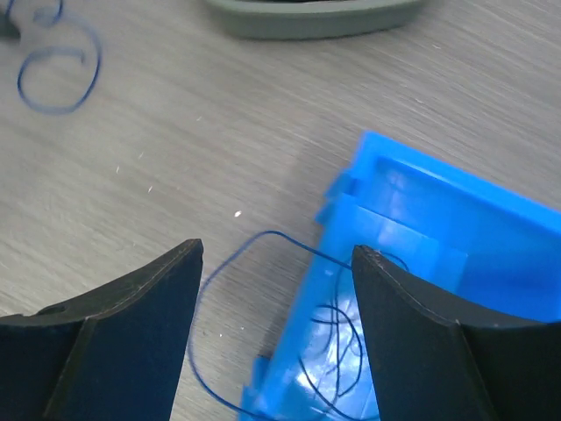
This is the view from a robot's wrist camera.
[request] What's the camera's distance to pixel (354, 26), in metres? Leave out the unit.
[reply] 0.313
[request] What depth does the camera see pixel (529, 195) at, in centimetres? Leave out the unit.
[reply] 31.6
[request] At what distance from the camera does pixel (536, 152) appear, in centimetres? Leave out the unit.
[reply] 32.4
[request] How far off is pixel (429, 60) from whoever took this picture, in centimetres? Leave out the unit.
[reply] 33.5
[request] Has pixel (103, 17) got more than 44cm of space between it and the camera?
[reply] no
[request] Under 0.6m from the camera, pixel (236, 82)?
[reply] yes
